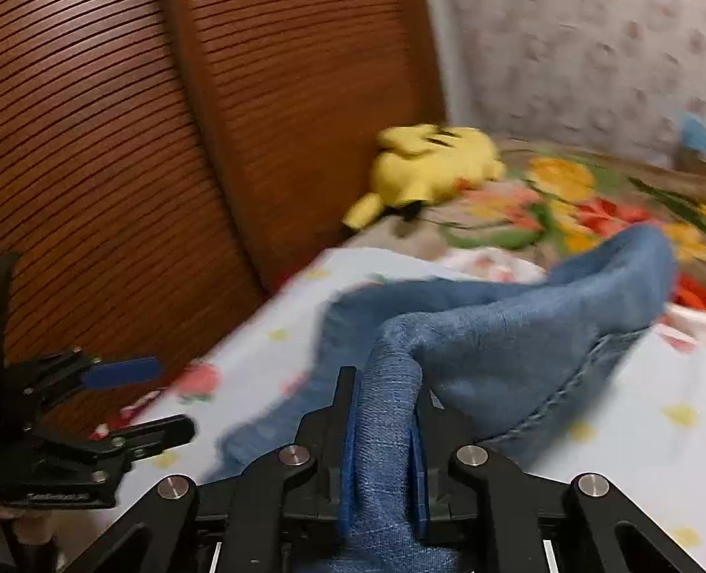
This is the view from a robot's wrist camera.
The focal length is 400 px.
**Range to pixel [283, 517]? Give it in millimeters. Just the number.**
69

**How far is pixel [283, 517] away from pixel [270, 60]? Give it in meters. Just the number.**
0.917

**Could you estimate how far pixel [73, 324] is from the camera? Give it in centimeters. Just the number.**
65.2

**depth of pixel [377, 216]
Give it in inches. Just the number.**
40.6

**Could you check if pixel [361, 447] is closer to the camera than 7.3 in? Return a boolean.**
True

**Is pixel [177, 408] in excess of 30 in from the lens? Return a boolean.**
False

